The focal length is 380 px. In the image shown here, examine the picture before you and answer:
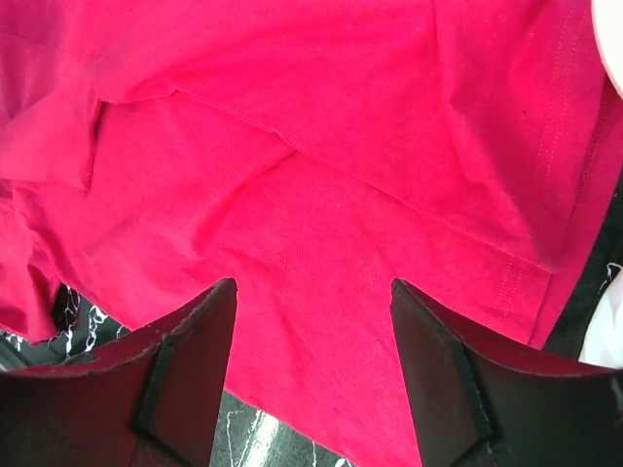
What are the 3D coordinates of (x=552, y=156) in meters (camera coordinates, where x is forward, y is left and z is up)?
(0.198, -0.124, 0.043)

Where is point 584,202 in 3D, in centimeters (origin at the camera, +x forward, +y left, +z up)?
(19.8, -14.1, 1.8)

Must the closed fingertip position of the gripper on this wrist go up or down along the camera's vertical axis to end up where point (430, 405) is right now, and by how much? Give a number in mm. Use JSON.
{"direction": "down", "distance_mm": 25}

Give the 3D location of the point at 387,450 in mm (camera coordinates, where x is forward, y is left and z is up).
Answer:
(263, -50, -148)

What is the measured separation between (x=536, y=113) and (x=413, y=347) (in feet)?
0.511

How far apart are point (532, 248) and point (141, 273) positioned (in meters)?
0.316

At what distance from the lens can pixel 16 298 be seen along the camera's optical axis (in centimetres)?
44.7

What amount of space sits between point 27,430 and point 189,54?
304mm

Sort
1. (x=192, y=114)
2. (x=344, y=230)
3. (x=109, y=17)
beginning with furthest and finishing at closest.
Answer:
(x=109, y=17) > (x=192, y=114) > (x=344, y=230)

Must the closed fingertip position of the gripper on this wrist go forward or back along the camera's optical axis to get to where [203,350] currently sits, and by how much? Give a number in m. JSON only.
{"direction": "back", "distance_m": 0.042}

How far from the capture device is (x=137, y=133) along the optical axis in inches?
13.10

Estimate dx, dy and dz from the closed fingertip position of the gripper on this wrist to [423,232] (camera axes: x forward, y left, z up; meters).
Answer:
(0.086, -0.069, 0.023)

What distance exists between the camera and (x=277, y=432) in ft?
1.009

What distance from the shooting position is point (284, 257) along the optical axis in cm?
28.0

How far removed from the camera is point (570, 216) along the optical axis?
0.200 m

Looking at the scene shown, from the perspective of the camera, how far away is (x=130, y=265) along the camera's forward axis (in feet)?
1.168

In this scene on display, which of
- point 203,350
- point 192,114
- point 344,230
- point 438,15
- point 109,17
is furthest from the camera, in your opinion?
point 109,17

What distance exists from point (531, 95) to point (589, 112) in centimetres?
2.8

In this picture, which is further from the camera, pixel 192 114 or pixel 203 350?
pixel 192 114

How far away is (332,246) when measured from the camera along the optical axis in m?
0.263

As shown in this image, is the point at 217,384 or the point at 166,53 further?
the point at 166,53

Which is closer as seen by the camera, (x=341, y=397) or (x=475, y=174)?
(x=475, y=174)

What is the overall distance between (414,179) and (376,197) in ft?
0.087

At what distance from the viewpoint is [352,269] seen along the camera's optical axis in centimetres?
25.8

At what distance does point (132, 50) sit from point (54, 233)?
21.5 cm

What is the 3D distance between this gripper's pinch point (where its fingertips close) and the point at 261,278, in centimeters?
14.7

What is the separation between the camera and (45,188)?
398 mm
